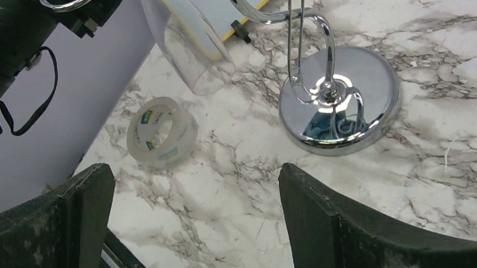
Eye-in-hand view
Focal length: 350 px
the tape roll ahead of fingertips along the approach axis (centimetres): 22.7
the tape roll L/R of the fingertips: left
